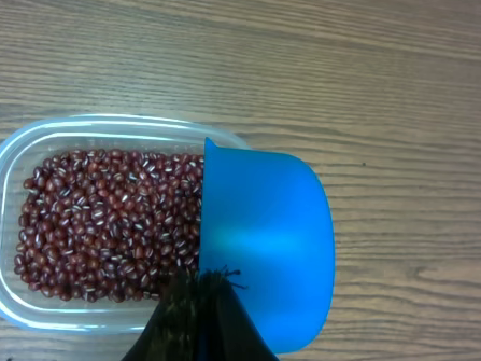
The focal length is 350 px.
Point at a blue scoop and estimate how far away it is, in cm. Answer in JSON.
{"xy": [266, 243], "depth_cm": 9.6}
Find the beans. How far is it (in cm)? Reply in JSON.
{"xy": [104, 221], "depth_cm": 21.0}
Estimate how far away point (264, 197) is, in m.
0.101
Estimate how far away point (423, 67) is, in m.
0.331
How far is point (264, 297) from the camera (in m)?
0.094
